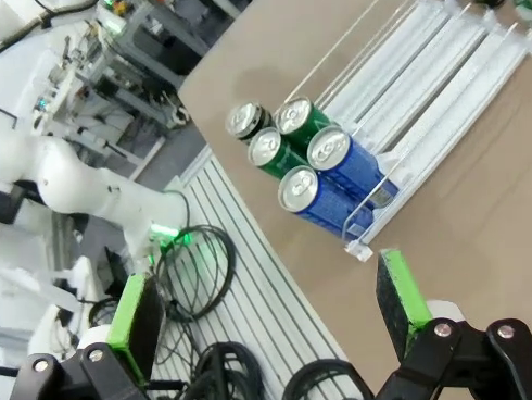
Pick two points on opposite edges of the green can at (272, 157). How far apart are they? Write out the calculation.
Physical span ≈ 4.5 cm
Edge pixels: (261, 168), (289, 142)
Apparent span = √((289 − 261)² + (168 − 142)²) = 38 px
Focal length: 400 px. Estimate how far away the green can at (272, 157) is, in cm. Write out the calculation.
Depth = focal length × physical span / apparent span = 400 × 4.5 / 38 = 47.4 cm
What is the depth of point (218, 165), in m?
0.989
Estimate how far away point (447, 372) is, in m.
0.086
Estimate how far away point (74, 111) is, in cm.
300.6
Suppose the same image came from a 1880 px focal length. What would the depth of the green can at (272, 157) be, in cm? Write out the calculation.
Depth = focal length × physical span / apparent span = 1880 × 4.5 / 38 = 222.6 cm
